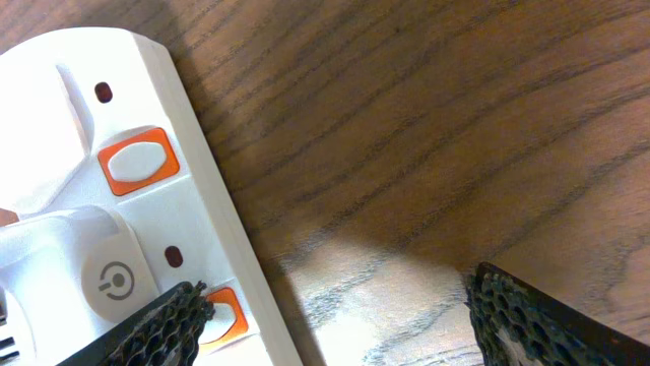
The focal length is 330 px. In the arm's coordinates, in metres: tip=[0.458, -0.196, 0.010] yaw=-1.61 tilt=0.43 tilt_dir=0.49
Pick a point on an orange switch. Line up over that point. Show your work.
Orange switch: at (221, 309)
Going straight down, the gripper lands at: (335, 278)
Offset right in the picture ~ -0.032 m
Offset up in the picture ~ -0.006 m
Picture right, in the arm's axes = (cos(yaw), sin(yaw)) = (cos(-1.61), sin(-1.61)) = (-0.039, -0.999)
Picture up, in the arm's axes = (-sin(yaw), cos(yaw)) = (0.999, -0.039)
Move = offset right * picture right + offset up * picture up = -0.032 * (-0.039, -0.999) + (-0.006) * (0.999, -0.039) = (-0.005, 0.032) m
Target = tip + move = (0.458, -0.196) + (-0.005, 0.032) = (0.453, -0.164) m
Distance to move = sqrt((-0.005)**2 + 0.032**2) = 0.032 m
Already lined up (within 0.02 m)? 0.032 >= 0.02, so no
